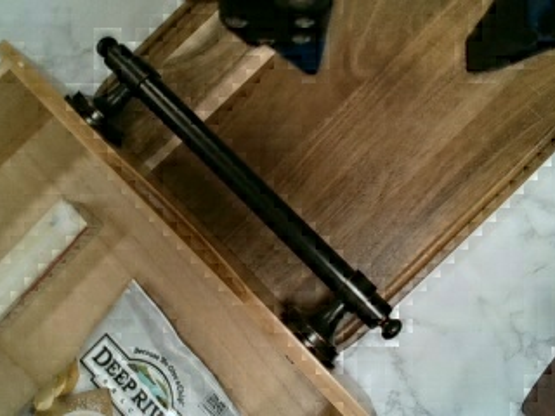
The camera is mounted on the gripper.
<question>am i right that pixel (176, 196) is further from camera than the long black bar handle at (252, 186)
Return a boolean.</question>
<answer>True</answer>
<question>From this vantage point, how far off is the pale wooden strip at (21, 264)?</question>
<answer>The camera is 15.9 in from the pale wooden strip at (21, 264).</answer>
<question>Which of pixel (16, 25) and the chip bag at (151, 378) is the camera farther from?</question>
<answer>It would be pixel (16, 25).</answer>
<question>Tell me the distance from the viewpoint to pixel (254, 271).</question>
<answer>It's about 17.4 in away.</answer>
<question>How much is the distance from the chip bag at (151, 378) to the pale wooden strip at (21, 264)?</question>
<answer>It comes to 5.1 in.</answer>
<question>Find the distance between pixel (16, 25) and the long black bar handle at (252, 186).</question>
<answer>10.9 in</answer>
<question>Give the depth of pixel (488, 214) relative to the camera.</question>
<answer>Somewhere near 17.2 in.</answer>
